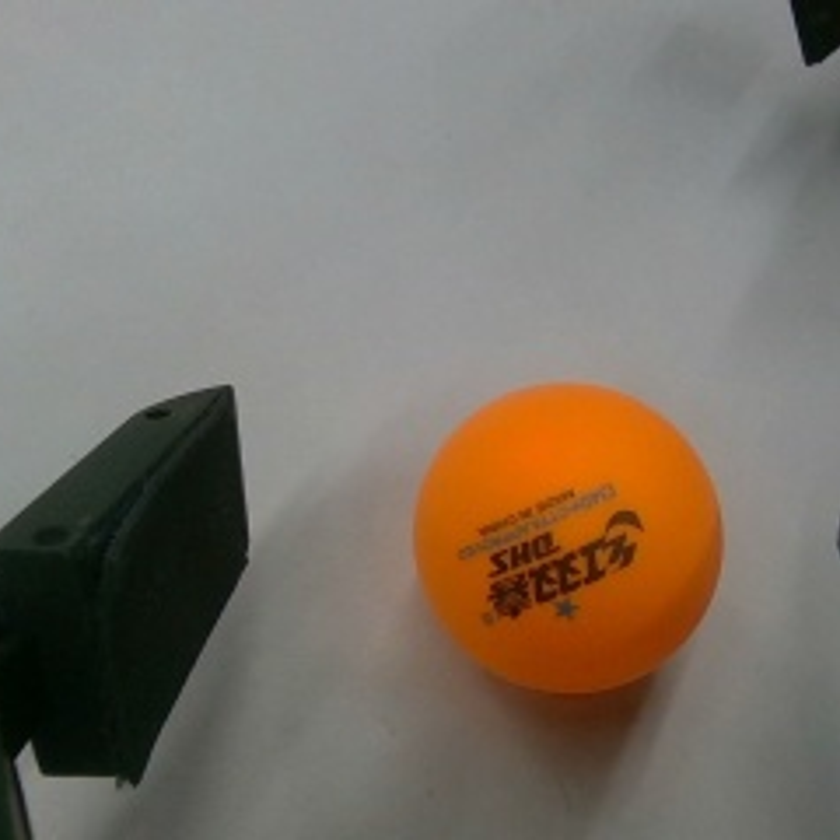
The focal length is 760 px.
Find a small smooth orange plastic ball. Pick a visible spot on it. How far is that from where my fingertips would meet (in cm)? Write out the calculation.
Where the fingertips would meet: pixel (534, 463), depth ≈ 11.2 cm
Small smooth orange plastic ball: pixel (565, 516), depth ≈ 8.3 cm
Ahead = object depth − fingertip depth = 8.3 − 11.2 = -2.9 cm
Right of the fingertips ≈ 0.1 cm
Down from the fingertips ≈ 0.4 cm
Distance = √(ahead² + right² + down²) = √((-2.9)² + 0.1² + 0.4²) = 2.9 cm
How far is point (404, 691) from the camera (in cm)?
10.5
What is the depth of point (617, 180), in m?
0.181
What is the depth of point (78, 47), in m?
0.172
